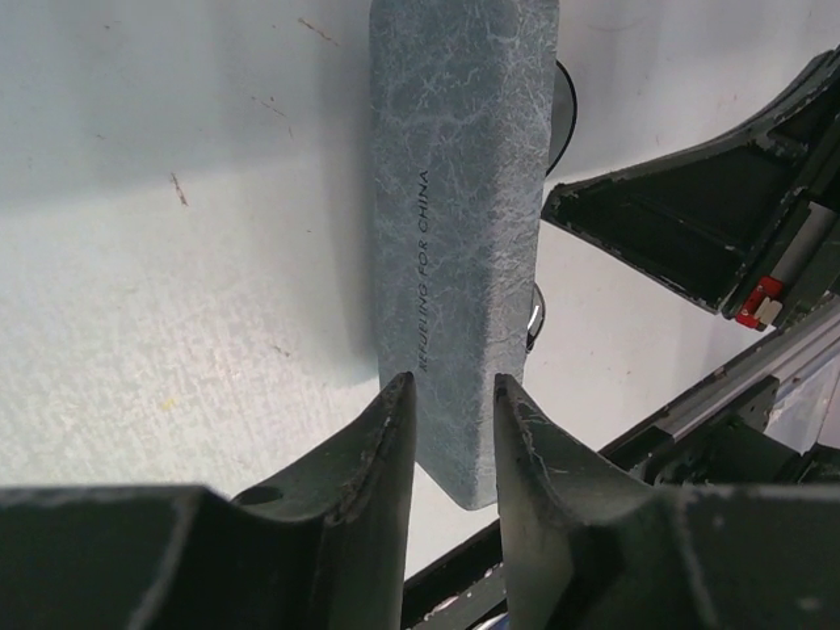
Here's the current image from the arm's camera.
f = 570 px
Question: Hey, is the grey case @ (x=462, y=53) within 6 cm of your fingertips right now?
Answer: No.

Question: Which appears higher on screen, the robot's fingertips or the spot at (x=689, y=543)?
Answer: The robot's fingertips.

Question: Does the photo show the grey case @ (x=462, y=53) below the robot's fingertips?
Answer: No.

